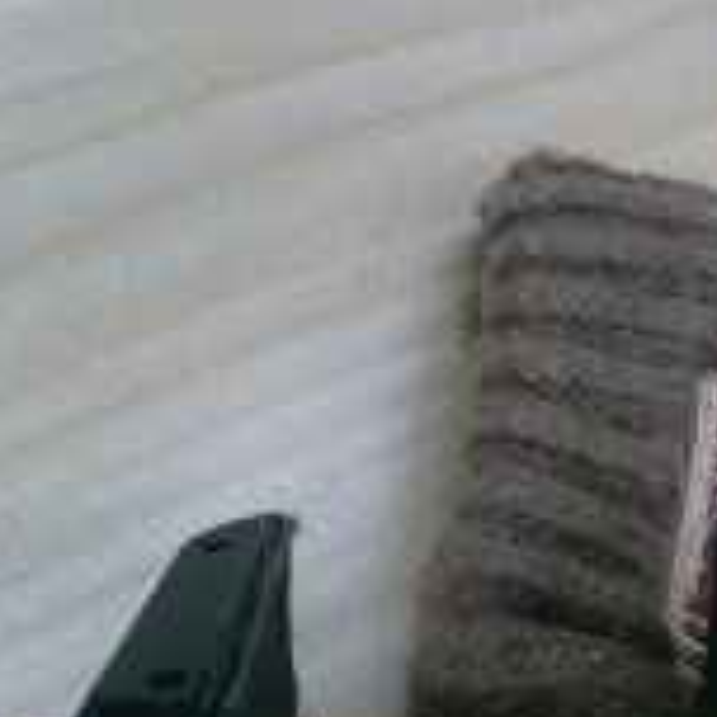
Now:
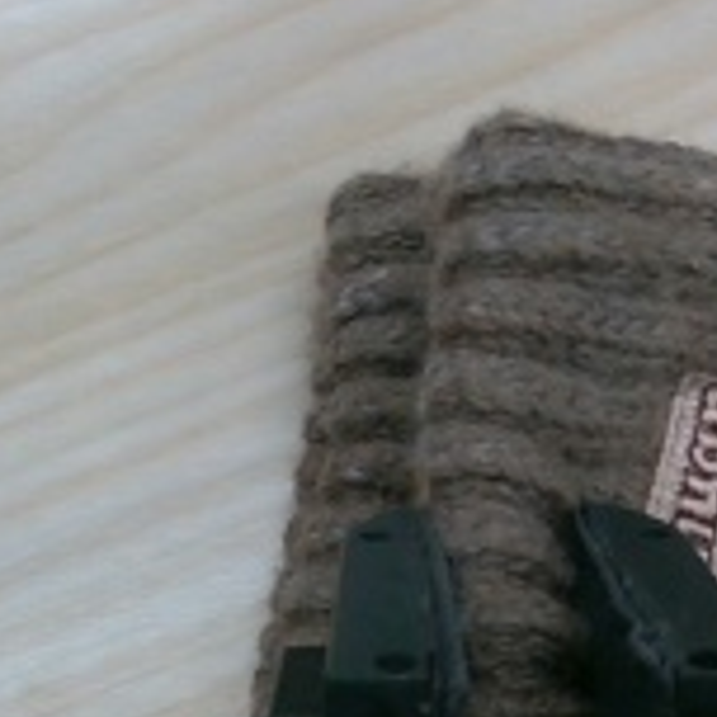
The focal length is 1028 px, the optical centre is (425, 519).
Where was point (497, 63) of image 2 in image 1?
out of view
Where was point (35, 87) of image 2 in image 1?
out of view
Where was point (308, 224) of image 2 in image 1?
out of view
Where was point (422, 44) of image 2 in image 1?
out of view
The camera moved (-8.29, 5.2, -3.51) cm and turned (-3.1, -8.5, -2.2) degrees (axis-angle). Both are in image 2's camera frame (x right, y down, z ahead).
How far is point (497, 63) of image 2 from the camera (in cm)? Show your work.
Same point in image 1: out of view, so can't triangulate
Depth by eye ≈ 15.8 cm
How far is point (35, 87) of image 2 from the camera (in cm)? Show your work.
Same point in image 1: out of view, so can't triangulate
Depth by eye ≈ 14.8 cm
